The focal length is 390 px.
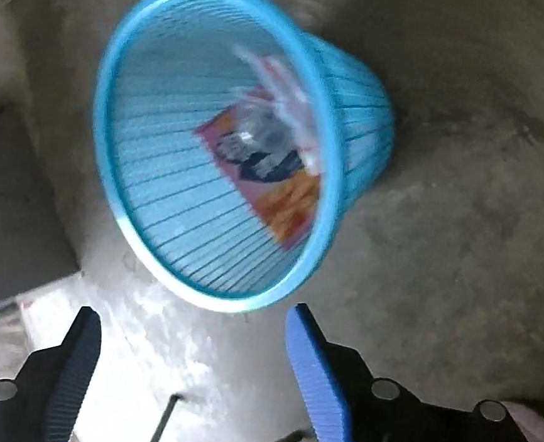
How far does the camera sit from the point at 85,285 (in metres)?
0.994

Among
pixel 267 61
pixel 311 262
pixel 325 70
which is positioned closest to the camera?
pixel 325 70

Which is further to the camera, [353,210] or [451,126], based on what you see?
[353,210]

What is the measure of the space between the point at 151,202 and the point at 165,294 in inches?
17.00

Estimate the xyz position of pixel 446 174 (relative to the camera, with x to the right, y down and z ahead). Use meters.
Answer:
(0.186, -0.047, 0.378)

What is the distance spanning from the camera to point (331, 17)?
39.3 centimetres

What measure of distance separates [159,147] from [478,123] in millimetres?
321

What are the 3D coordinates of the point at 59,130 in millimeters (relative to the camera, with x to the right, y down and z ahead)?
(-523, -231, 845)

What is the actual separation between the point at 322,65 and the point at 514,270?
31.4 centimetres

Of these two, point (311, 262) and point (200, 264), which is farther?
point (200, 264)

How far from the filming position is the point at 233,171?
15.64 inches

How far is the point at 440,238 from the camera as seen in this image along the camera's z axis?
0.401 m

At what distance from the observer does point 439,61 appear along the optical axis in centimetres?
34.3

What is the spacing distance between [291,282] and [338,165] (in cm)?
8.2

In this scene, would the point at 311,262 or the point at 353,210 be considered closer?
the point at 311,262

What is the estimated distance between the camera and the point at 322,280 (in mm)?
514

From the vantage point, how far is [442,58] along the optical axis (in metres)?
0.340

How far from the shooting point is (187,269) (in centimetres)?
33.3

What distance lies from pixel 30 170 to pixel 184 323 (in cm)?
66.4

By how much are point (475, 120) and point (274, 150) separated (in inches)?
8.51

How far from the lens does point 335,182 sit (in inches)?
8.20

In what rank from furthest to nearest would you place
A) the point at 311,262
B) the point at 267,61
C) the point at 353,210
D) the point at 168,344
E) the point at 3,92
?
1. the point at 3,92
2. the point at 168,344
3. the point at 353,210
4. the point at 267,61
5. the point at 311,262

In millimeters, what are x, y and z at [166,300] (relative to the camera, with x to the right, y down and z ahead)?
(-206, 159, 741)
